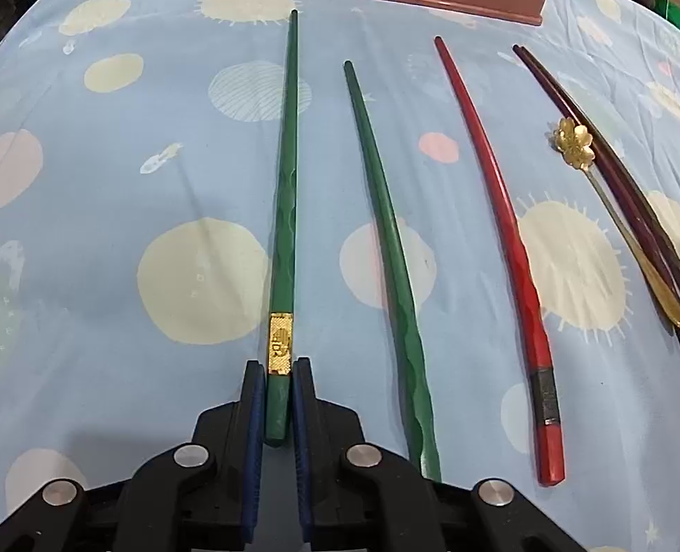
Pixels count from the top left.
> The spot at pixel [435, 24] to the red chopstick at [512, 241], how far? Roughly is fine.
The distance of the spot at pixel [435, 24] from the red chopstick at [512, 241] is about 171 mm.
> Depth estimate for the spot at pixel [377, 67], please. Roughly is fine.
The spot at pixel [377, 67] sits 210 mm from the camera.
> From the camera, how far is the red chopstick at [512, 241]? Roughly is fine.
The distance from the camera to the red chopstick at [512, 241] is 161 mm.
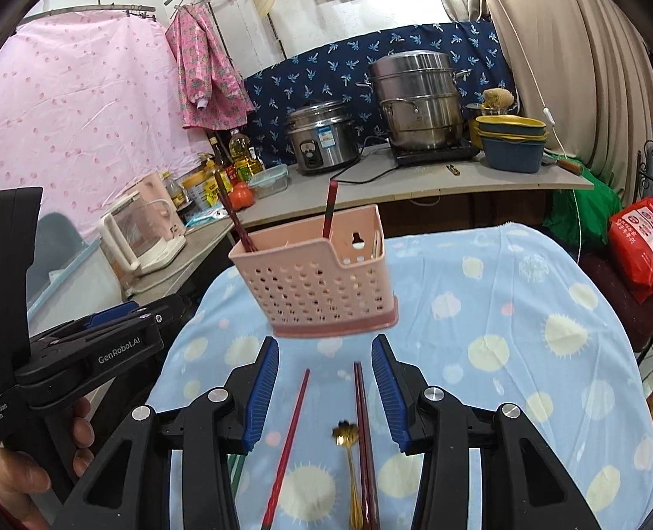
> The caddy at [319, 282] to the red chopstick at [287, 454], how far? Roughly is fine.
The distance of the caddy at [319, 282] from the red chopstick at [287, 454] is about 201 mm.
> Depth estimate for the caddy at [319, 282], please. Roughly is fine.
The caddy at [319, 282] sits 313 mm from the camera.
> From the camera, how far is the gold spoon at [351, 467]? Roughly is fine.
The distance from the camera to the gold spoon at [351, 467] is 202 mm.
